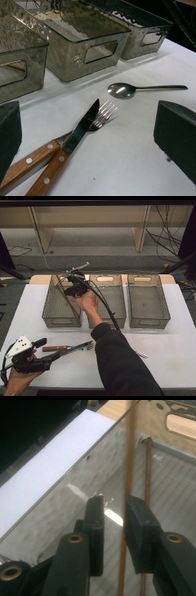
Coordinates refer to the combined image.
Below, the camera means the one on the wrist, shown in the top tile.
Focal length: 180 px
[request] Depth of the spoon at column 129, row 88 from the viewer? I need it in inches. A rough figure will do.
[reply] The camera is 13 in from the spoon at column 129, row 88.
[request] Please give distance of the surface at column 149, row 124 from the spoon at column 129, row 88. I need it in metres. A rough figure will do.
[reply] Estimated: 0.08 m.
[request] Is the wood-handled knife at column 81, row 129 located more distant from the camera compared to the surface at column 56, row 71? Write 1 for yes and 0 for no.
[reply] 0
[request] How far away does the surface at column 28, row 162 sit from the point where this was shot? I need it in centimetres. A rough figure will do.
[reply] 17 cm.
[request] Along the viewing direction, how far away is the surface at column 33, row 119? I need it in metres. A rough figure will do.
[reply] 0.22 m.
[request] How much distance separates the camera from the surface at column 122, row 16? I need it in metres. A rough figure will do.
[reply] It's roughly 0.55 m from the lens.
